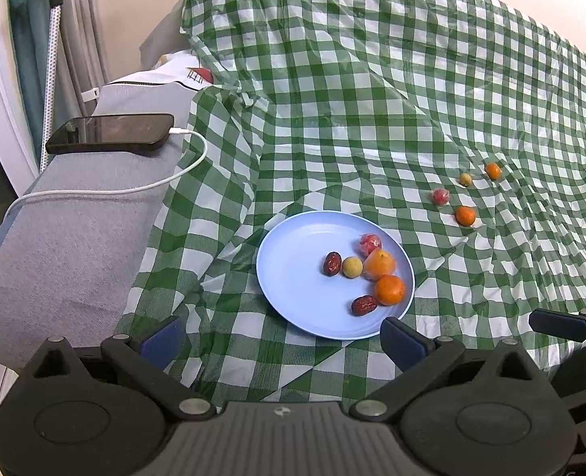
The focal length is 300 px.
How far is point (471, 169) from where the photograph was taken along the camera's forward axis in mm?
570

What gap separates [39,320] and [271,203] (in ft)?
1.24

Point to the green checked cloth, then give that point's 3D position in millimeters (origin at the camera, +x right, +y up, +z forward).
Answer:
[374, 110], at (173, 268, 576)

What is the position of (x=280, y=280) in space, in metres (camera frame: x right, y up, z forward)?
(-0.016, -0.053, 0.365)

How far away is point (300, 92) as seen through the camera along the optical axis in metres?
0.61

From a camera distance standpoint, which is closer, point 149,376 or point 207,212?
point 149,376

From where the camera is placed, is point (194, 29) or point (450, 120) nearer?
point (194, 29)

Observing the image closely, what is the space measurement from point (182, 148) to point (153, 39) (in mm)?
513

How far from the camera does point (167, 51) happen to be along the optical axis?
22.69 inches

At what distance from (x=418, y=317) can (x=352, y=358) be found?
110mm

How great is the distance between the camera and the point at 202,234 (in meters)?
0.31

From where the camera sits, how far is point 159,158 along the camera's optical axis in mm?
308

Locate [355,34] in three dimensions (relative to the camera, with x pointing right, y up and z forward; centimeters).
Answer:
(14.5, 46.0, 55.6)

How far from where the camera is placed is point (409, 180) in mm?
548

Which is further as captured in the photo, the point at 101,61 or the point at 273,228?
the point at 101,61

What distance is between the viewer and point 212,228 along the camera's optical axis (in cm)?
32.3

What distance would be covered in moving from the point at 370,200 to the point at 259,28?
1.456 feet

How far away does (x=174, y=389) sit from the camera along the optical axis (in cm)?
6.3
